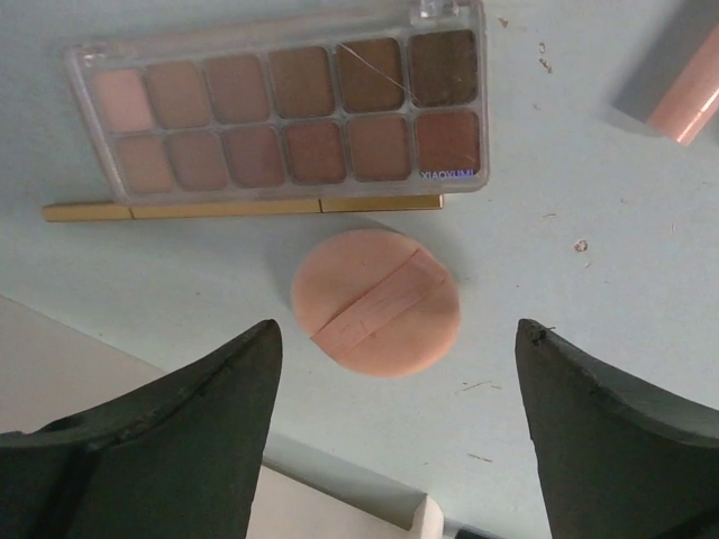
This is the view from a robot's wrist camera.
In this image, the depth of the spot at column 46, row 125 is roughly 181 mm.
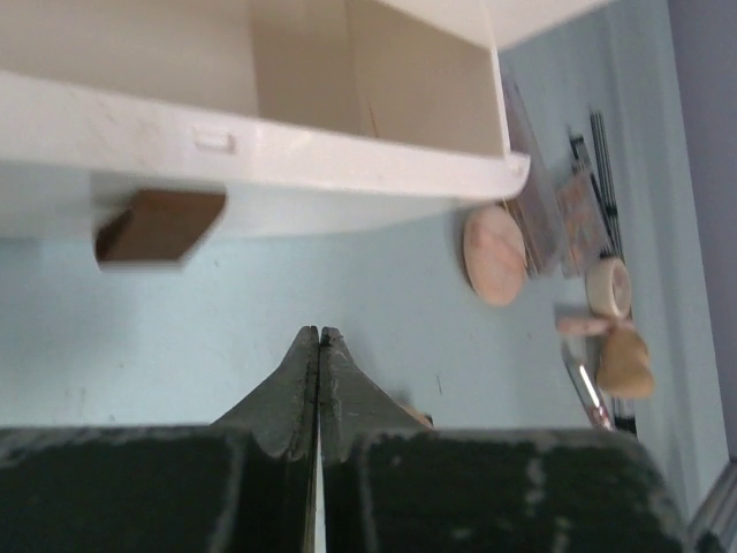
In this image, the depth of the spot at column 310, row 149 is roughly 112 mm.
